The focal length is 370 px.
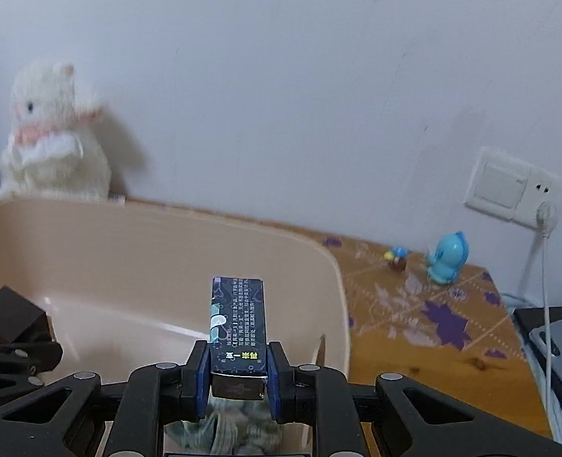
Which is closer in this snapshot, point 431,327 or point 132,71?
point 431,327

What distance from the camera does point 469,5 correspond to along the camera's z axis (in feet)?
1.305

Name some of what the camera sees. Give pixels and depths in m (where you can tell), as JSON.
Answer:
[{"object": "cable", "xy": [542, 265]}, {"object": "small figurine", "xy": [395, 260], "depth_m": 0.480}, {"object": "slim dark printed box", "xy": [239, 320], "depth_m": 0.131}, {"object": "wooden tabletop", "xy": [417, 315], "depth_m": 0.406}]

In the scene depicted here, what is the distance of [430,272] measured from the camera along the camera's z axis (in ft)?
1.584

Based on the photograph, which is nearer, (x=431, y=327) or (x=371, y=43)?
(x=431, y=327)

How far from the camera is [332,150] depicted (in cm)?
50.3

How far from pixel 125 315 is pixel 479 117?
504 millimetres

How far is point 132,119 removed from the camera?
505 millimetres

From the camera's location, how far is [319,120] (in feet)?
1.602

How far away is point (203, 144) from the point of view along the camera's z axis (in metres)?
0.514

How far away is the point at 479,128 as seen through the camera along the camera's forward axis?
46.4 cm

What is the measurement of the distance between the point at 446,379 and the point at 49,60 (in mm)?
588

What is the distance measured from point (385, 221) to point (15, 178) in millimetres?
522

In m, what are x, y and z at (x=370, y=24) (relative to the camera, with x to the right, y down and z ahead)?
(0.122, -0.264, 0.428)

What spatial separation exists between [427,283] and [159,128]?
42.5 cm

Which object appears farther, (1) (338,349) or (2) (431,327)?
(2) (431,327)

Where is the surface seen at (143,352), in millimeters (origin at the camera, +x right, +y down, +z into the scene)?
(-118, 106, 297)

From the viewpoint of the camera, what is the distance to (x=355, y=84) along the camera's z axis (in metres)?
0.464
